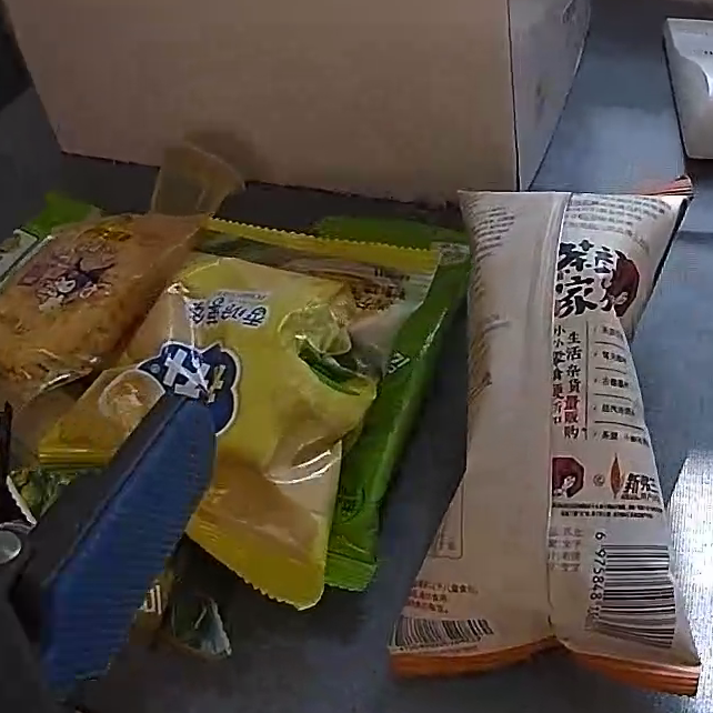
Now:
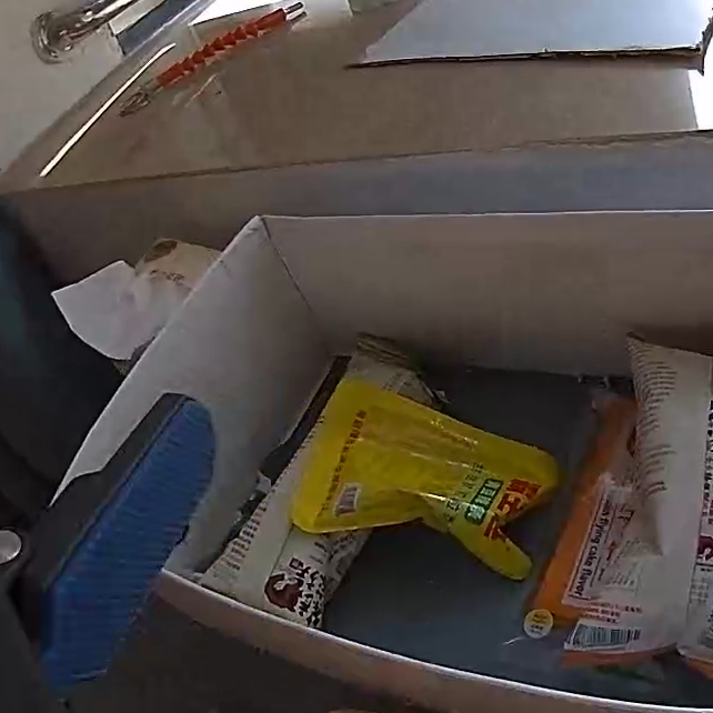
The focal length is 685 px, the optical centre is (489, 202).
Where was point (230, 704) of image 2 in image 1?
[70, 204]
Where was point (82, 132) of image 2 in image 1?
out of view
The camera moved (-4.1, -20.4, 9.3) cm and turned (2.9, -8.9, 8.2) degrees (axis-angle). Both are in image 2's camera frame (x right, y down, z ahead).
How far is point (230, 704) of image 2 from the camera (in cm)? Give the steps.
Same point in image 1: (70, 204)
Lens distortion: too large to triangulate
Estimated depth ≈ 25.4 cm
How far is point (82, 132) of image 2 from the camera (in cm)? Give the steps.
Same point in image 1: out of view, so can't triangulate
Estimated depth ≈ 63.2 cm
